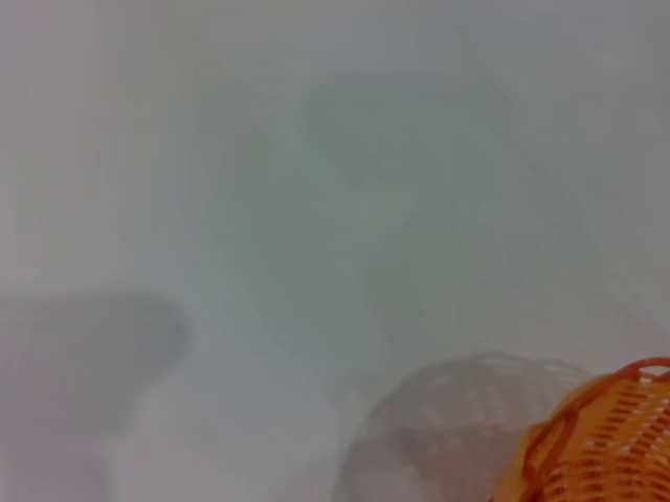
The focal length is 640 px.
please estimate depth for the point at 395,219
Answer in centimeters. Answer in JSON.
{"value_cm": 28.8}
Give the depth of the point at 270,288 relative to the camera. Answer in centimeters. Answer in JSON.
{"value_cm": 26.2}
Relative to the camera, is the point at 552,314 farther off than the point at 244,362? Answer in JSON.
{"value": true}
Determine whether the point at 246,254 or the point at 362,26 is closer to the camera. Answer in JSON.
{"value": "point at 246,254"}
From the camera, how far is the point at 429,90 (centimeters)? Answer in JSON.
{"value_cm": 32.0}
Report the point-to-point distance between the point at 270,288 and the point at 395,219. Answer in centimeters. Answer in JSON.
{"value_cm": 6.7}
